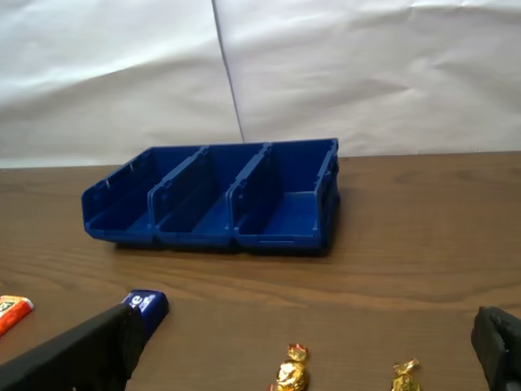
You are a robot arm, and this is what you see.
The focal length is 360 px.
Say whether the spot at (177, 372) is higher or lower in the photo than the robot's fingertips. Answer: lower
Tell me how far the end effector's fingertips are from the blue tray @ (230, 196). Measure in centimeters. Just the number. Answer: 30.0
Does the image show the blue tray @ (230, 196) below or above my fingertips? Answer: above
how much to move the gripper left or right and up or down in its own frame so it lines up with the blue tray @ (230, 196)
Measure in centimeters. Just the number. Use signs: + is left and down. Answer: +9.3, +10.6
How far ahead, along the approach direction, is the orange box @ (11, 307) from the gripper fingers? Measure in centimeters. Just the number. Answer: 18.5
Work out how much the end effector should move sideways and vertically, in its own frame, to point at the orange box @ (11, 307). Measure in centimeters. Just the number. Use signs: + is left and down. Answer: +31.1, +19.5
